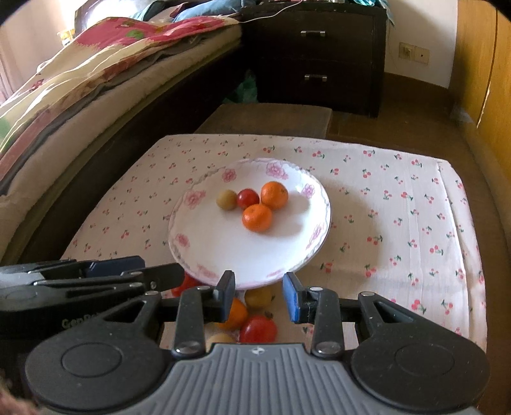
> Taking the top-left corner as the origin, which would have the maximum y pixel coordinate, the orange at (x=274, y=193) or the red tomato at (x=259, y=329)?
the red tomato
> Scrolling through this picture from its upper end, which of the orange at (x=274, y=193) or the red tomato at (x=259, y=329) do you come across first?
the orange
